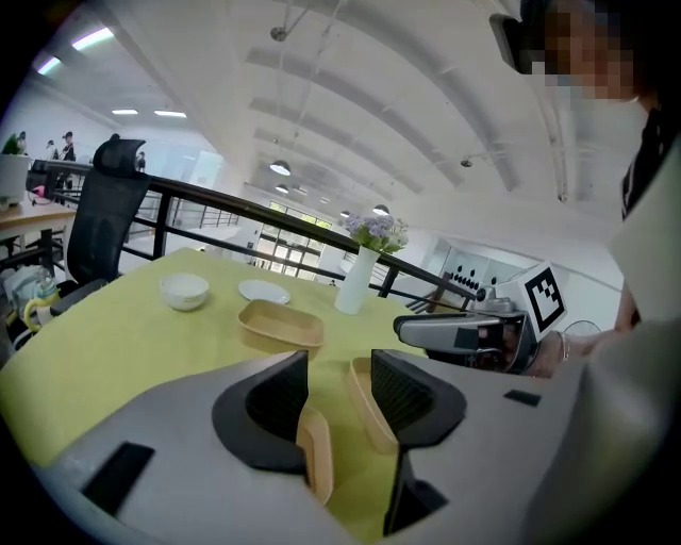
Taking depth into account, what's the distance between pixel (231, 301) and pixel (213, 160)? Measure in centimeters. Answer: From pixel (231, 301) to pixel (213, 160) it is 526.7 centimeters.
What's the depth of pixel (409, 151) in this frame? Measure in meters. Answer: Pixel (409, 151) lies at roughly 3.070 meters from the camera.
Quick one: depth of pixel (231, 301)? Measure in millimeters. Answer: Looking through the camera, pixel (231, 301) is about 339 millimeters away.
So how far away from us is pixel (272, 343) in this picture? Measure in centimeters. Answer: From where the picture was taken, pixel (272, 343) is about 25.3 centimeters away.
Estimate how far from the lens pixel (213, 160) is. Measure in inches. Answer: Along the camera's viewing axis, pixel (213, 160) is 124.4 inches out.
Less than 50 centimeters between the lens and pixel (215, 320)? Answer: Yes.
